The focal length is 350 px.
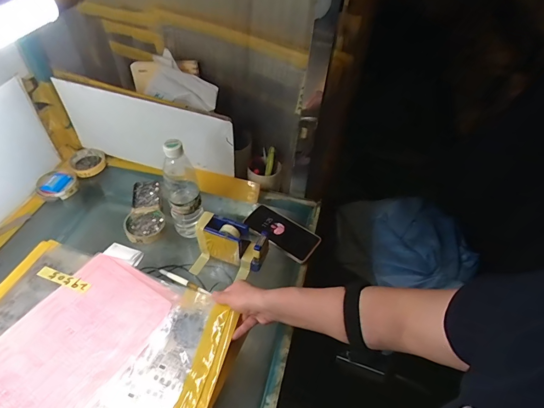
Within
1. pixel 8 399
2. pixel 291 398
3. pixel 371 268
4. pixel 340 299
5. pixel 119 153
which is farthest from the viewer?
pixel 291 398

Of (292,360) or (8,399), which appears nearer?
(8,399)

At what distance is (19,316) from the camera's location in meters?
0.602

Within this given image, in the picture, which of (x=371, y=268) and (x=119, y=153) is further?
(x=371, y=268)

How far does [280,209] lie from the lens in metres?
0.862

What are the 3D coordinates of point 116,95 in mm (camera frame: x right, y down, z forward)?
(-334, -232, 740)

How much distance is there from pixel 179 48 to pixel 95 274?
527 mm

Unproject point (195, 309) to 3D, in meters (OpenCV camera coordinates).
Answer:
(-0.132, 0.182, 0.596)

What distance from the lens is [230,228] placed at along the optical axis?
659 millimetres

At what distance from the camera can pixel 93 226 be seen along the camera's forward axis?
111.0 centimetres

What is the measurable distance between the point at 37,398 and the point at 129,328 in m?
0.151

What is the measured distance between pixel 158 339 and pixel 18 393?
0.208m

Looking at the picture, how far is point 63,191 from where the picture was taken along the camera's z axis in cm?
79.8

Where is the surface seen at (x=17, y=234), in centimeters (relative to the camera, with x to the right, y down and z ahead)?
(-54.1, 6.4, 73.6)

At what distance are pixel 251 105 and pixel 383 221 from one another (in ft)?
1.979

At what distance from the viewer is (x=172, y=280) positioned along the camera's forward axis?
0.658 m

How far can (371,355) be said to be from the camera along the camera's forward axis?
445 mm

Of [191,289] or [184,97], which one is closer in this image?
[191,289]

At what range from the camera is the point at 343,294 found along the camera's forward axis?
0.467 meters

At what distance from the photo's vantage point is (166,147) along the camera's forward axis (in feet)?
1.918

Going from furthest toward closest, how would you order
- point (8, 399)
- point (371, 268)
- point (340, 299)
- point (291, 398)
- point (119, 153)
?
1. point (291, 398)
2. point (371, 268)
3. point (119, 153)
4. point (8, 399)
5. point (340, 299)

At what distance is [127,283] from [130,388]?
184 mm

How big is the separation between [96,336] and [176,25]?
646mm
